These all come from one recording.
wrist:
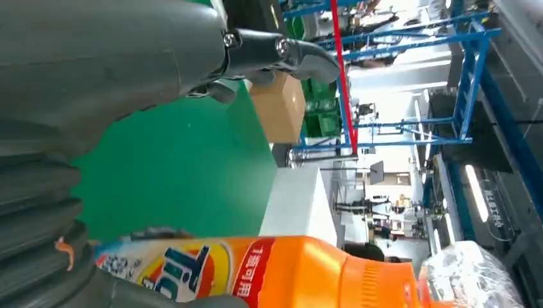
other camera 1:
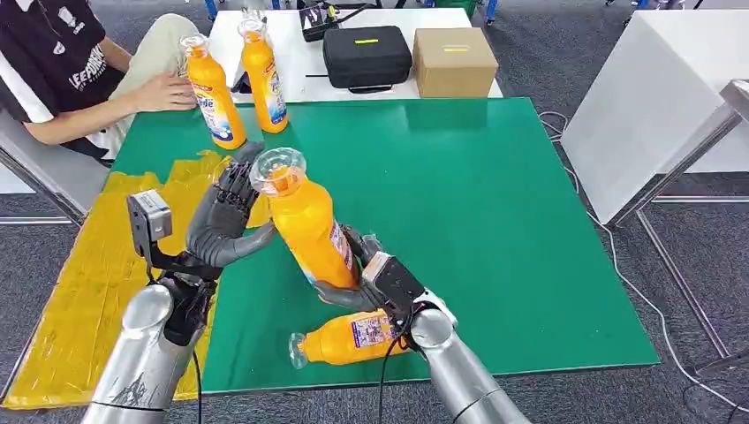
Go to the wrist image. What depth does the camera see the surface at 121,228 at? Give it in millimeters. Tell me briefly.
The estimated depth of the surface at 121,228 from the camera is 420 mm.
